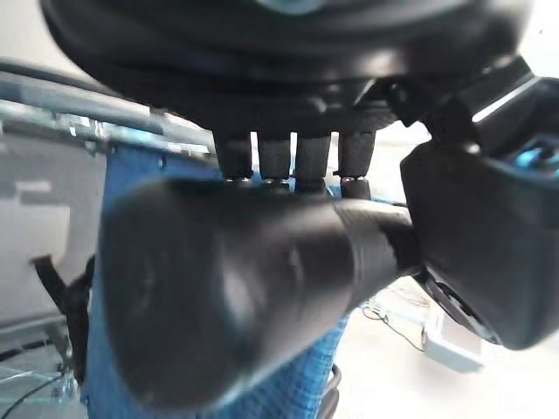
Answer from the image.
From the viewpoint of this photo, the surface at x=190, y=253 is 0.04m away.
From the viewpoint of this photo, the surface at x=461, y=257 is 0.06m away.
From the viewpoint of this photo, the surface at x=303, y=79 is 0.05m away.
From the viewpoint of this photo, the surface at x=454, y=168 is 0.06m away.
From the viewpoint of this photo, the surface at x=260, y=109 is 0.06m away.
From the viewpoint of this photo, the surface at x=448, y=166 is 0.06m away.
